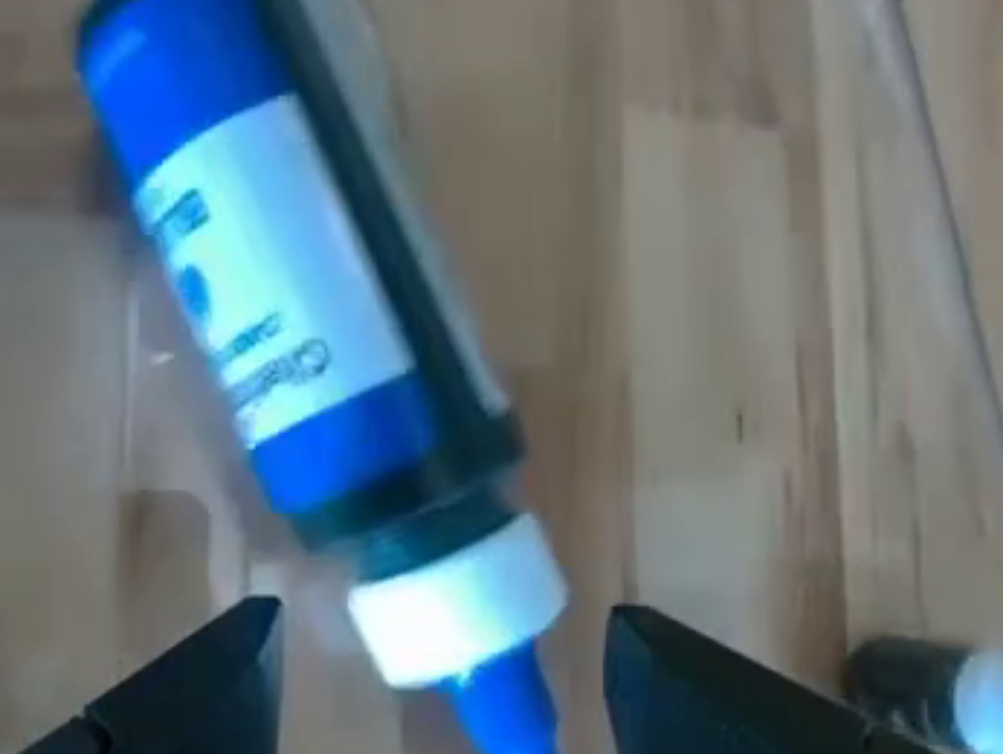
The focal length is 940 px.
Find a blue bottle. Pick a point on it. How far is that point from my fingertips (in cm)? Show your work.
Where the fingertips would meet: at (464, 652), depth ≈ 11.0 cm
Blue bottle: at (271, 201), depth ≈ 10.9 cm
Forward = object depth - fingertip depth = 10.9 - 11.0 = -0.1 cm
Right of the fingertips ≈ -2.2 cm
Down from the fingertips ≈ -5.2 cm
Total distance = √(forward² + right² + down²) = √((-0.1)² + (-2.2)² + (-5.2)²) = 5.6 cm
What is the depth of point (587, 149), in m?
0.166
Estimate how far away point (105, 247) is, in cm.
14.2
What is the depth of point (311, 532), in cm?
11.5
